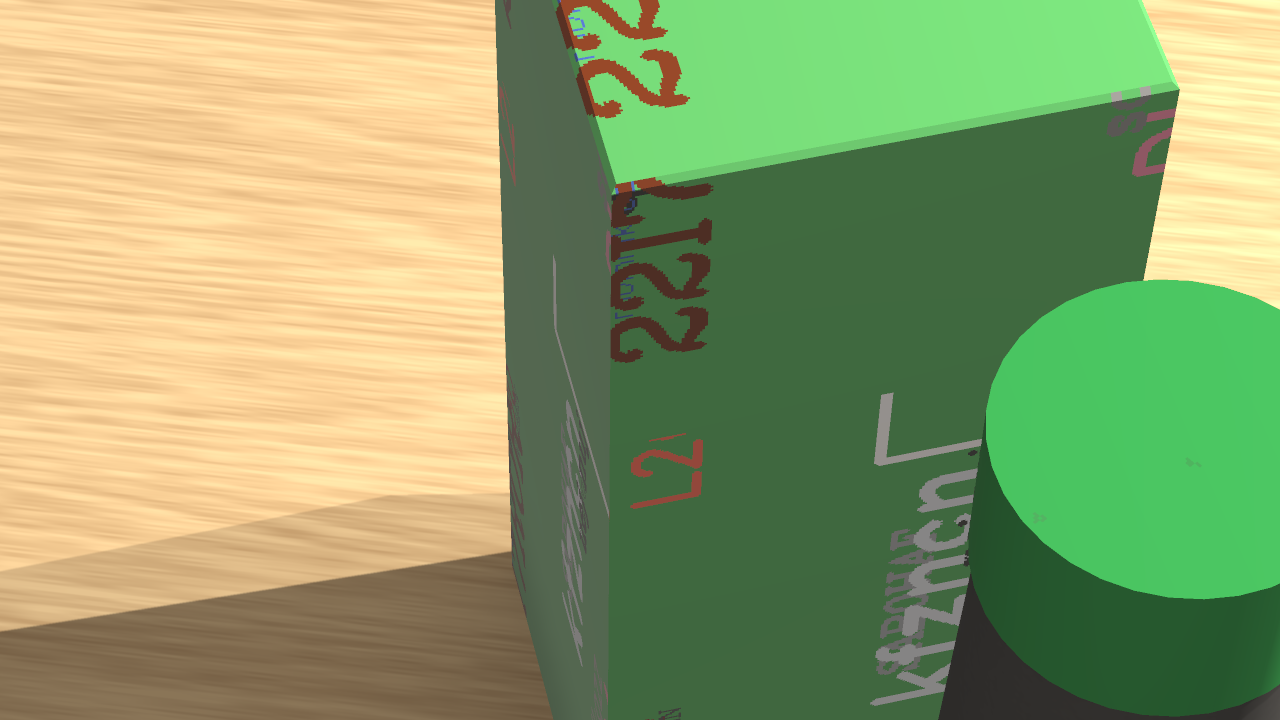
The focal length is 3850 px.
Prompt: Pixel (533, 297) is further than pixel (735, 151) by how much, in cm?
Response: roughly 8.8 cm

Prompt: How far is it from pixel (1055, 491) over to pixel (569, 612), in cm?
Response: roughly 29.1 cm

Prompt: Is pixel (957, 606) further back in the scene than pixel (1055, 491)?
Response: yes

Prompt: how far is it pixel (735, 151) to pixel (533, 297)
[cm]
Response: roughly 9.3 cm

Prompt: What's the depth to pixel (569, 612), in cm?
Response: roughly 57.9 cm

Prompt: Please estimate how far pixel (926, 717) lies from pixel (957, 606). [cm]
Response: roughly 3.0 cm

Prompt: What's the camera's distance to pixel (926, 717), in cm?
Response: roughly 58.0 cm

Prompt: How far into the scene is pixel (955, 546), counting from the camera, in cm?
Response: roughly 54.2 cm

